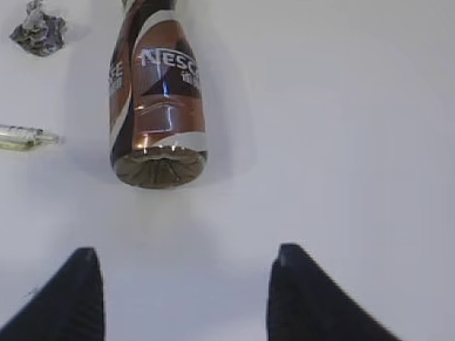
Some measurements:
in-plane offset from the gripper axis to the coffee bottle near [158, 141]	Left: 1.0 centimetres, down: 5.8 centimetres
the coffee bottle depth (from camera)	31.9 centimetres
